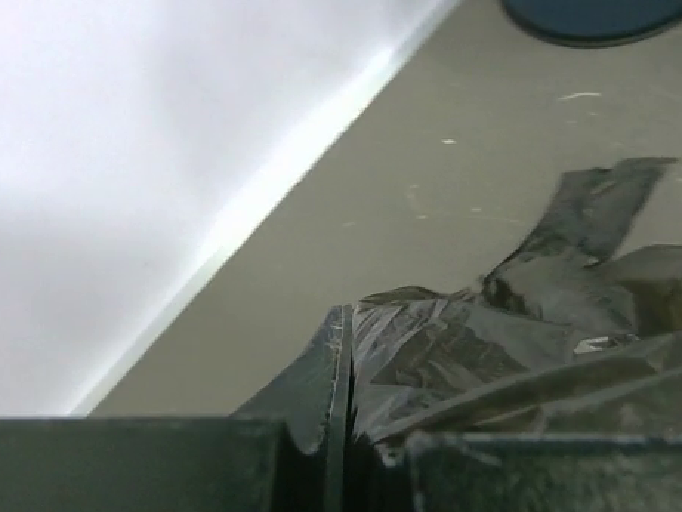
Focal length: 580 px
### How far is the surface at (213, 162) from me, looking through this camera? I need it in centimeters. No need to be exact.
About 61cm.

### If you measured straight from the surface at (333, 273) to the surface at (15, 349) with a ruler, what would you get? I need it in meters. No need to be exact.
About 0.32m.

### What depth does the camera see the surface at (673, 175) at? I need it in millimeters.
About 504mm.

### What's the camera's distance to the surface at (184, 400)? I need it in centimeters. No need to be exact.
About 59cm.

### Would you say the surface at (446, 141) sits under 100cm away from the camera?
Yes.

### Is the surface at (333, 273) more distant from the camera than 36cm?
Yes.

